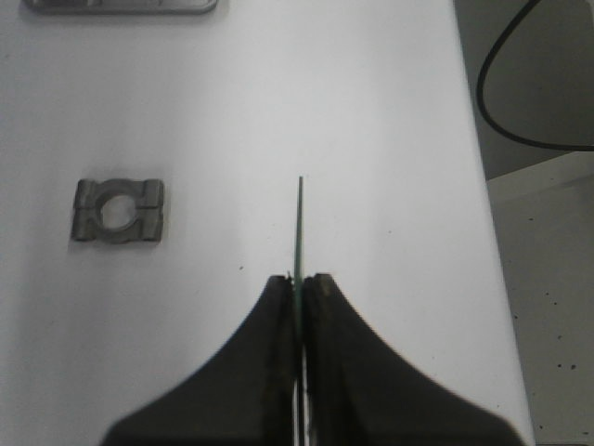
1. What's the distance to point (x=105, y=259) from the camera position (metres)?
about 0.285 m
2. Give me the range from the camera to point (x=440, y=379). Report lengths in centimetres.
about 26.9 cm
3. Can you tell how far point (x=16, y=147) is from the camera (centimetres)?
about 30.7 cm
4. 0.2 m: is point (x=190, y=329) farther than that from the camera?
yes
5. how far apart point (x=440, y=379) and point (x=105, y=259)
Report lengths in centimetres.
about 21.5 cm
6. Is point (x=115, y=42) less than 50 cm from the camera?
yes
